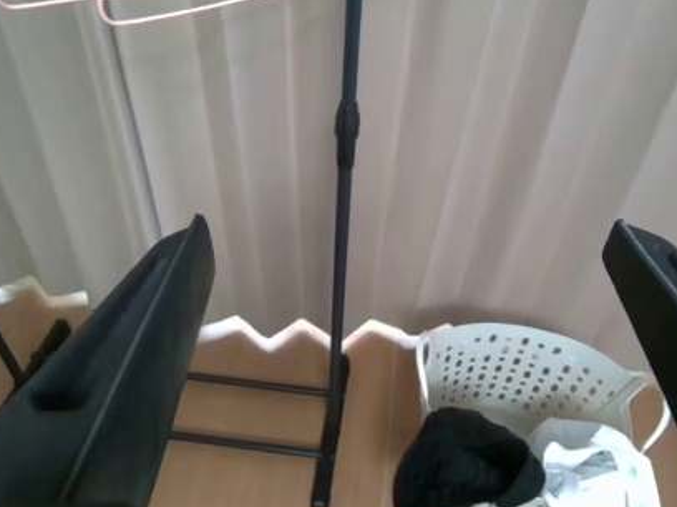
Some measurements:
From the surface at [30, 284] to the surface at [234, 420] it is 0.68 m.
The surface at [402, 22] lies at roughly 0.93 m from the camera.
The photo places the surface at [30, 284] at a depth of 1.50 m.
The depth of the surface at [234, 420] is 1.32 m.
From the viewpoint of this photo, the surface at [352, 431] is 1.31 m away.
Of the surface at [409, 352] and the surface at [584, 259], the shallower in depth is the surface at [584, 259].
